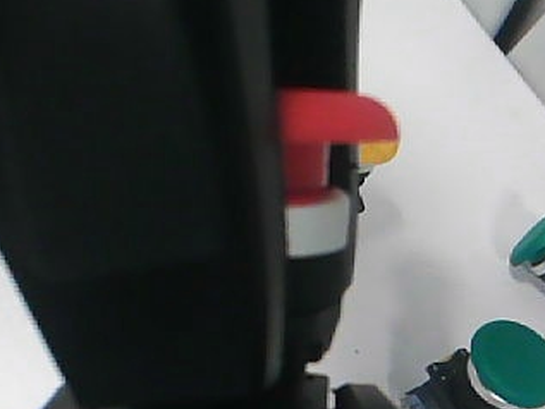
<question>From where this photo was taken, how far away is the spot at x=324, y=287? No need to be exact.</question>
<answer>10 cm.</answer>
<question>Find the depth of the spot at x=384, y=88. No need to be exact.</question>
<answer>53 cm.</answer>
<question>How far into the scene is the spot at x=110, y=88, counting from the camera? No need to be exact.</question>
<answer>6 cm.</answer>
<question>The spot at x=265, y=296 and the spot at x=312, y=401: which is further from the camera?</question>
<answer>The spot at x=312, y=401.</answer>
